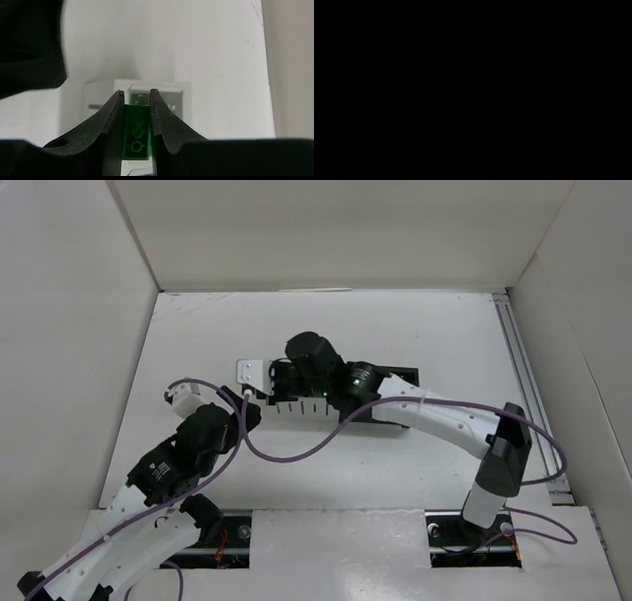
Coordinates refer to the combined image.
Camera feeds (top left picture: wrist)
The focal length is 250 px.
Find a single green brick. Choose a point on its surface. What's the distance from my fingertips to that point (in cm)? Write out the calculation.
Where the fingertips would meet: pixel (137, 95), depth ≈ 14.9 cm
Single green brick: pixel (137, 134), depth ≈ 13.9 cm
Forward = object depth - fingertip depth = 13.9 - 14.9 = -1.0 cm
Right of the fingertips ≈ 0.0 cm
Down from the fingertips ≈ 2.1 cm
Distance = √(forward² + right² + down²) = √((-1.0)² + 0.0² + 2.1²) = 2.3 cm
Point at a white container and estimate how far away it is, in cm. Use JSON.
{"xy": [102, 93], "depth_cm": 30.1}
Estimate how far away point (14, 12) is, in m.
0.100
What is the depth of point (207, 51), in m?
0.518
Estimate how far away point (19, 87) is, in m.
0.134
